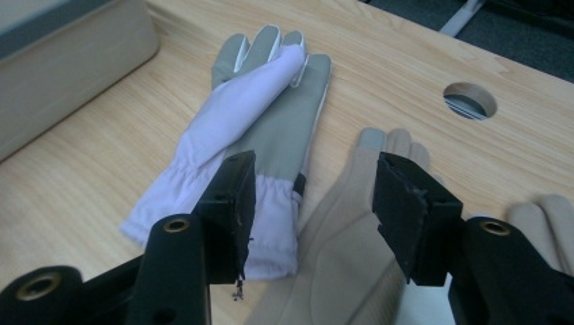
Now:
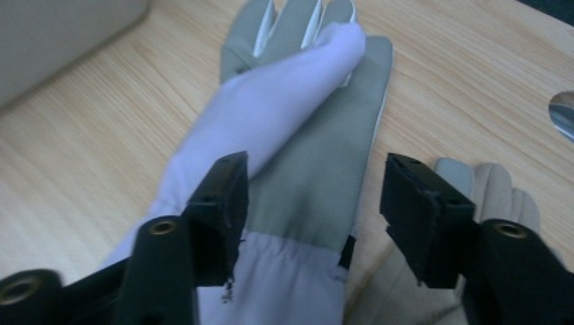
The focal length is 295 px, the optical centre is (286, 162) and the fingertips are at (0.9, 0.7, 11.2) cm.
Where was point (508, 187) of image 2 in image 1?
[408, 141]
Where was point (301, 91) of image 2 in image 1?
[263, 86]
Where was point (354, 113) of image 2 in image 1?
[301, 102]
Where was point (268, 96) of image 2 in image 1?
[243, 91]
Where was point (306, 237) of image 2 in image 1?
[271, 173]
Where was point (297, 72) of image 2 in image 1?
[260, 75]
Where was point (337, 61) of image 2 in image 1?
[286, 67]
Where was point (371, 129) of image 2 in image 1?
[315, 113]
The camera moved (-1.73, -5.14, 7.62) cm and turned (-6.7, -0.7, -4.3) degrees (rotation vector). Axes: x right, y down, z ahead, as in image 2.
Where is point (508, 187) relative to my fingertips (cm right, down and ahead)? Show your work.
In image 1: (408, 141)
Lens distortion: small
With the camera's turn undone = (408, 141) rotated by (6.7, 0.7, 4.3) degrees = (416, 115)
Parallax in x = 416 - 508 = -92 px
Pixels from centre = 416 - 286 = 130 px
Depth = (focal length × move right - pixels from centre × move ahead) / parallax = (295 × (-1.73) - 130 × 7.62) / (-92) = (-510.35 - 990.6) / (-92) = -1500.95 / (-92) = 16.3 cm
Right of the camera = (x - centre x) × depth / focal length = (508 - 286) × 16.3 / 295 = 12.3 cm
Down from the camera = (y - centre y) × depth / focal length = (187 - 162) × 16.3 / 295 = 1.4 cm
From the fingertips = (right, down, depth) - fingertips = (12.3, 1.4, 16.3) - (0.9, 0.7, 11.2) = (11.4, 0.7, 5.1) cm
Is that point where the fingertips would close? no
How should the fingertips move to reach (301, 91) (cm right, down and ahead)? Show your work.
In image 1: (263, 86)
Lens distortion: small
With the camera's turn undone = (263, 86) rotated by (6.7, 0.7, 4.3) degrees = (273, 47)
Parallax in y = 47 - 91 = -44 px
Pixels from centre = 47 - 162 = -115 px
Depth = (focal length × move down - pixels from centre × move ahead) / parallax = (295 × (-5.14) - (-115) × 7.62) / (-44) = (-1516.3 - (-876.3)) / (-44) = -640 / (-44) = 14.5 cm
Right of the camera = (x - centre x) × depth / focal length = (301 - 286) × 14.5 / 295 = 0.7 cm
Down from the camera = (y - centre y) × depth / focal length = (91 - 162) × 14.5 / 295 = -3.5 cm
From the fingertips = (right, down, depth) - fingertips = (0.7, -3.5, 14.5) - (0.9, 0.7, 11.2) = (-0.2, -4.2, 3.3) cm
Is that point where the fingertips would close? no
